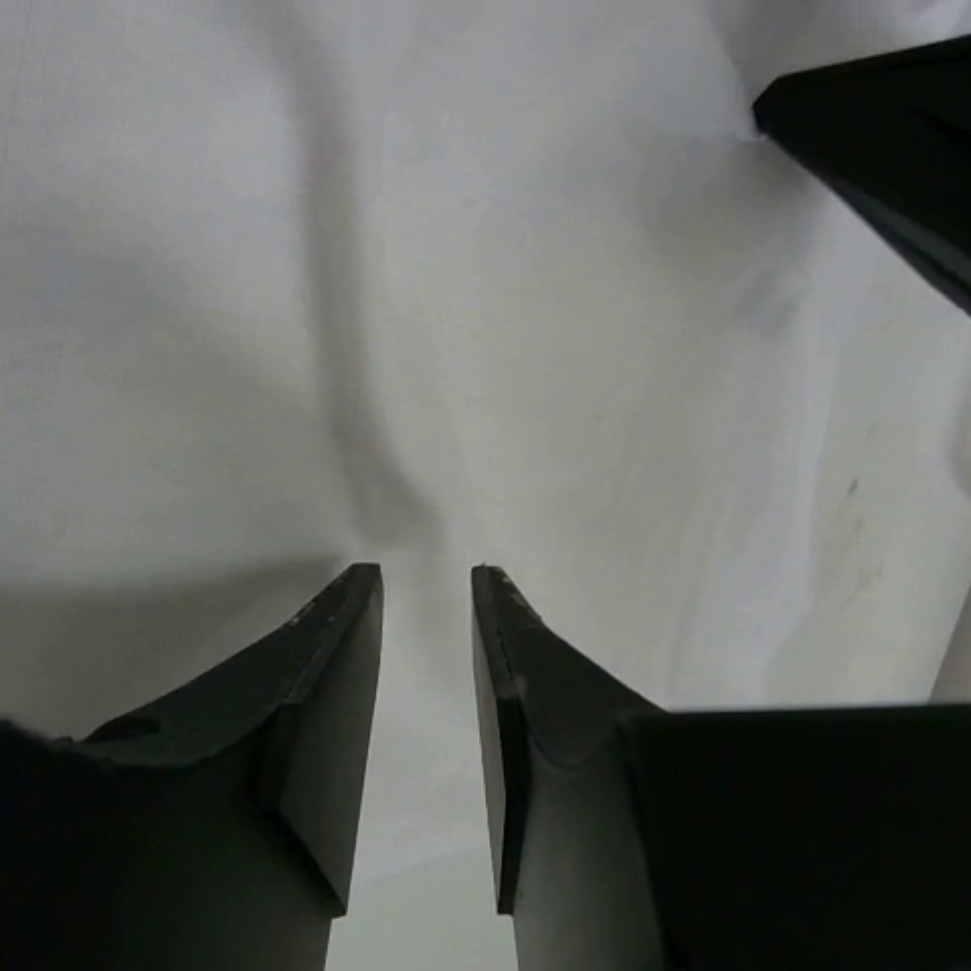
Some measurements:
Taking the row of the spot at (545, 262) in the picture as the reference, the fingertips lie below it.
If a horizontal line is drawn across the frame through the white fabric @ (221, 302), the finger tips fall below it.
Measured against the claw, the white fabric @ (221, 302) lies left.
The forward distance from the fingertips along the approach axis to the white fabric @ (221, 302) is 0.8 in.
